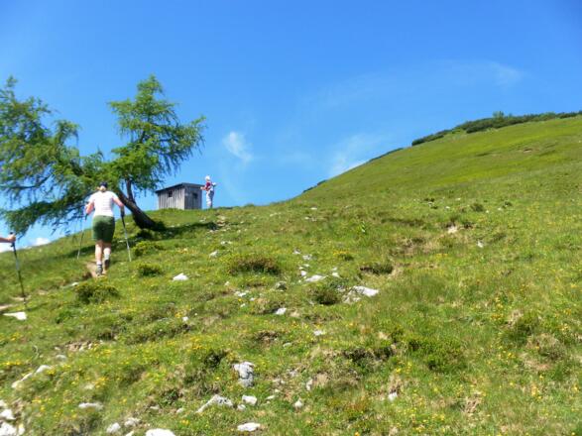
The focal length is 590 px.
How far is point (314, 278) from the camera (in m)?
7.163
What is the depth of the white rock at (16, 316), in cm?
815.0
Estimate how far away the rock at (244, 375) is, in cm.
410.0
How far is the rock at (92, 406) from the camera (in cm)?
400.0
